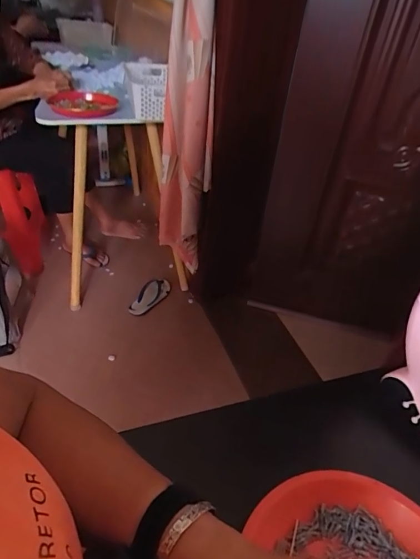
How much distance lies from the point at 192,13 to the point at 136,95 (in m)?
0.26

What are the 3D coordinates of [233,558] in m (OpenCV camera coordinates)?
(0.015, 0.176, 0.248)

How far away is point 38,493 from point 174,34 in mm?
1098

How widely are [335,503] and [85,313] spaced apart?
5.138 feet

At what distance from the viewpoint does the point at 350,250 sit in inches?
58.85

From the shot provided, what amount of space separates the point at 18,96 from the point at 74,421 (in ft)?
3.89

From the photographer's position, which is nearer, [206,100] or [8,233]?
[206,100]

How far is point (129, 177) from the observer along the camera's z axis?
89.45 inches

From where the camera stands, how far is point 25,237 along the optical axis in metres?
1.54

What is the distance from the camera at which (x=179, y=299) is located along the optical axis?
1.70 metres

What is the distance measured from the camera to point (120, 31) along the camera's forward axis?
147.6 centimetres

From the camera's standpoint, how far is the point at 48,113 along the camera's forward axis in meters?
1.15

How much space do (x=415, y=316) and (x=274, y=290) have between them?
161.1 cm

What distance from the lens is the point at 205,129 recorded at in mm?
1164

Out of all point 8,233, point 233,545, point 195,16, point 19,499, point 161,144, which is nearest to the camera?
point 19,499

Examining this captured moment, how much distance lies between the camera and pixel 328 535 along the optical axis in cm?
34.7

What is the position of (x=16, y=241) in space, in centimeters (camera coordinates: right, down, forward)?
(-74.9, -14.7, 152.6)

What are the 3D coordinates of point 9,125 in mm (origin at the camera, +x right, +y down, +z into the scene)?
(-687, -529, 1354)

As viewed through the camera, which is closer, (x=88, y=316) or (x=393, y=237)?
(x=393, y=237)

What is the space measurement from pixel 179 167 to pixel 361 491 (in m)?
1.07

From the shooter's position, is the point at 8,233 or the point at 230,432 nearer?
the point at 230,432

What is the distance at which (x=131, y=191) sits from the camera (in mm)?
2255

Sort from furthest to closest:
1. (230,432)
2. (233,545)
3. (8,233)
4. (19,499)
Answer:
(8,233) → (230,432) → (233,545) → (19,499)
